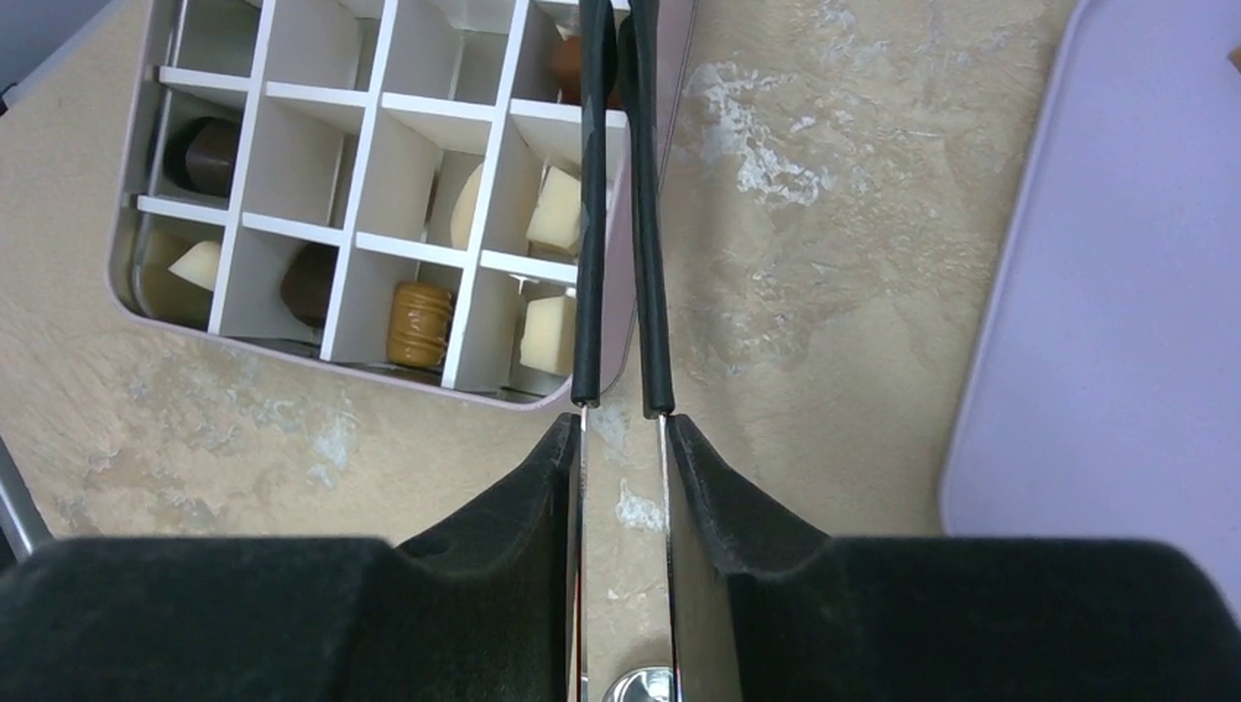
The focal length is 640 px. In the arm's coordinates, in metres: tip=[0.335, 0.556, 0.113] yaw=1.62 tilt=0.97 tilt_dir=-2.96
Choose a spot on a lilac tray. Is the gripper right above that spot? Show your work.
Lilac tray: at (1096, 439)
Spot straight below the gripper: (677, 417)
Error right in the picture ~ 0.142 m
Error up in the picture ~ -0.007 m
Picture right, in the arm's axes = (cos(yaw), sin(yaw)) = (cos(1.62), sin(1.62)) = (-0.049, 0.999)
Picture up, in the arm's axes = (-sin(yaw), cos(yaw)) = (-0.999, -0.049)
Move = error right * picture right + error up * picture up = 0.142 * (-0.049, 0.999) + (-0.007) * (-0.999, -0.049) = (0.000, 0.142) m
Goal = tip + move = (0.335, 0.556) + (0.000, 0.142) = (0.335, 0.698) m
Length of the move = sqrt(0.000**2 + 0.142**2) = 0.142 m
Lined up (within 0.02 m)? 0.142 >= 0.02, so no
